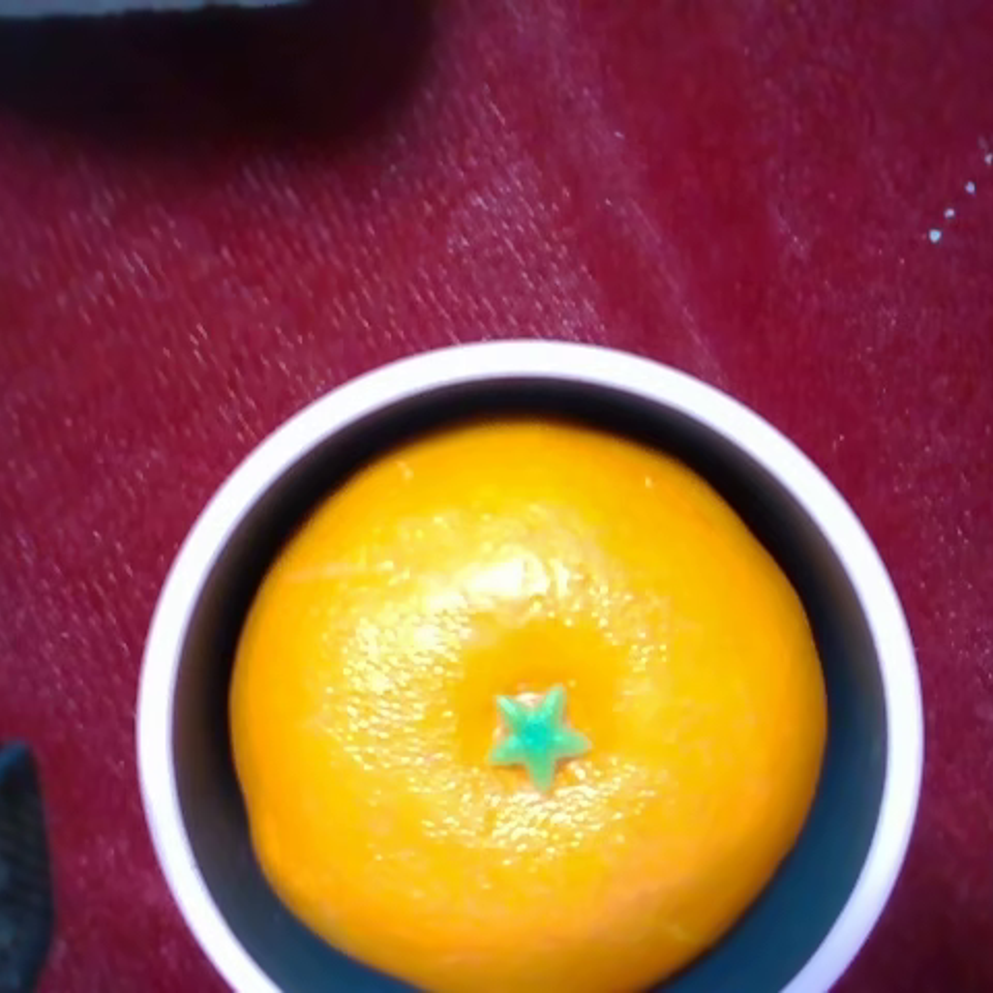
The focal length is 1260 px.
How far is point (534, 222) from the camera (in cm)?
19.6
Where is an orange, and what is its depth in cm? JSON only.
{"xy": [522, 706], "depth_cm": 13.5}
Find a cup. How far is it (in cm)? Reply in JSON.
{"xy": [183, 623], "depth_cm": 14.4}
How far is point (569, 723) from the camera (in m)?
0.14
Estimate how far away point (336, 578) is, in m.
0.14
